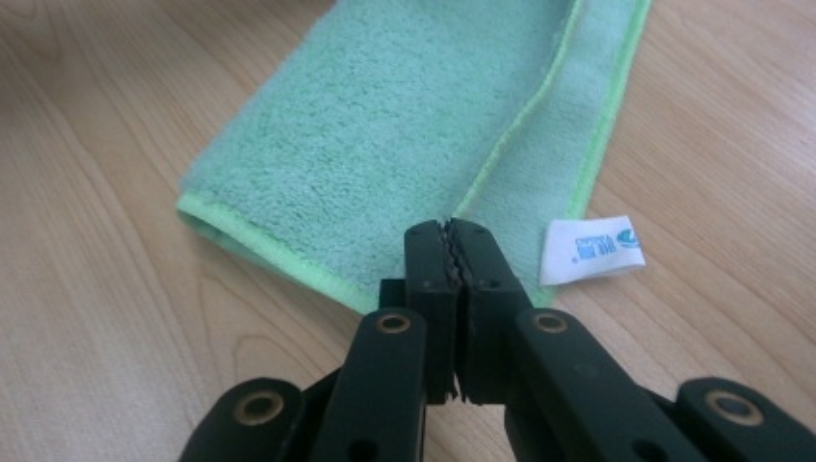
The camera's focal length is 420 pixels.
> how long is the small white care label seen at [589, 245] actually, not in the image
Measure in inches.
1.3 in end to end.
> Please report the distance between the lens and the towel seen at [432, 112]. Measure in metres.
Estimated at 0.169 m.
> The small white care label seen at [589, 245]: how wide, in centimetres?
Something like 2.0 cm.
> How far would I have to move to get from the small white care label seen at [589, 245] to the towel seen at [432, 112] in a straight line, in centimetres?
I'd say 7.9 cm.
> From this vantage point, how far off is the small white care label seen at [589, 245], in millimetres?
Around 146 mm.
